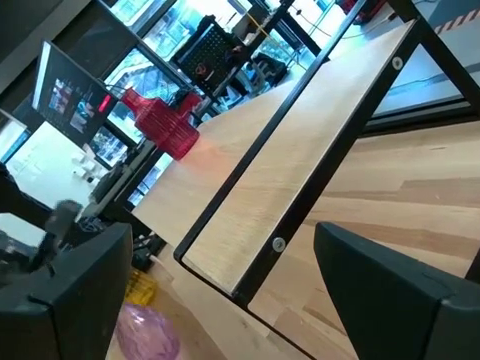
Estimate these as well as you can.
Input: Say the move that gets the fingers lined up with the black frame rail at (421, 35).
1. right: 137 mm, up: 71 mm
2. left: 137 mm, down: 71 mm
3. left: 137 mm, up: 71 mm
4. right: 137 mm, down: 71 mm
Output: 1
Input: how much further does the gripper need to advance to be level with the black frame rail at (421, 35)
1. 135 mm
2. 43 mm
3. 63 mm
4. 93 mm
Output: 1
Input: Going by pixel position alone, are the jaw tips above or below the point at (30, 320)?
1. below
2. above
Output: 2
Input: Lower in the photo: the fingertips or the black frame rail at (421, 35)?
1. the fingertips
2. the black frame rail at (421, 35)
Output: 1
